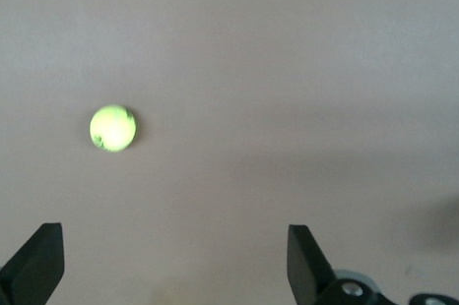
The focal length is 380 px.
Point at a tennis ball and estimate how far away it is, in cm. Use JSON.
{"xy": [111, 128], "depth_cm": 57.3}
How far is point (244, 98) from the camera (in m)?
0.620
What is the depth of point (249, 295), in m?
0.646
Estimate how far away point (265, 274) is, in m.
0.642
